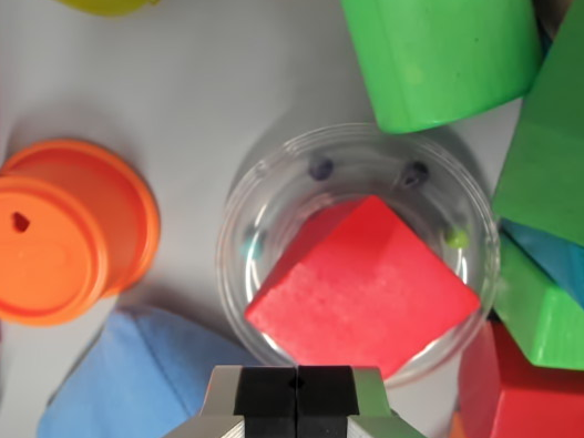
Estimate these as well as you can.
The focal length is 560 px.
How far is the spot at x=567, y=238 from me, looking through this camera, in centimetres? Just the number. 12.2
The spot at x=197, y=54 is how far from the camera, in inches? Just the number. 6.3
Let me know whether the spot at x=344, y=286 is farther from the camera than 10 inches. nope
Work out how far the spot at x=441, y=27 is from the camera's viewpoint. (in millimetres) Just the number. 120
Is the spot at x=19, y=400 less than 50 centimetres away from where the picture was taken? yep
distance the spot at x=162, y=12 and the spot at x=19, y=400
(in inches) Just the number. 5.4
